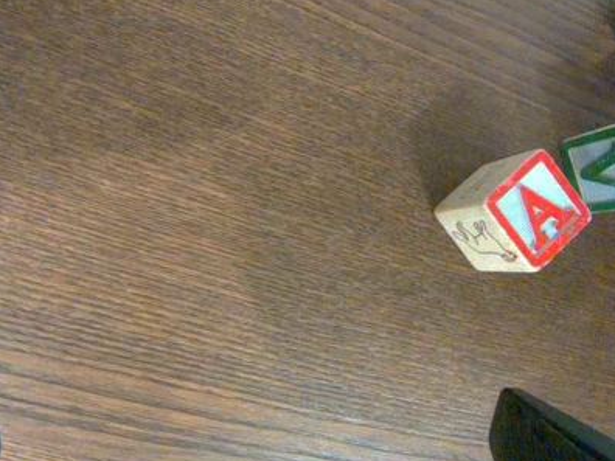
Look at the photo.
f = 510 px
(1) sideways offset the block at [514, 214] vs gripper
Solution: 8.6 cm to the right
(2) How far should the fingers shift up or down, in the wrist frame, to be in line with the block at [514, 214]?
Solution: 0.9 cm up
(3) Report the distance the block at [514, 214] lies ahead of the fingertips along the gripper's heading.
Solution: about 7.8 cm
